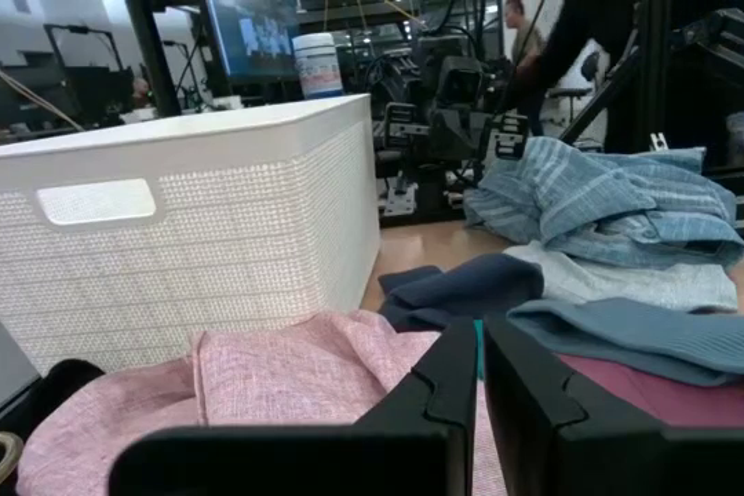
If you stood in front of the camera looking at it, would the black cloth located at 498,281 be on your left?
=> yes
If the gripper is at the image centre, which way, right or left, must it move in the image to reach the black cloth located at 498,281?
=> right
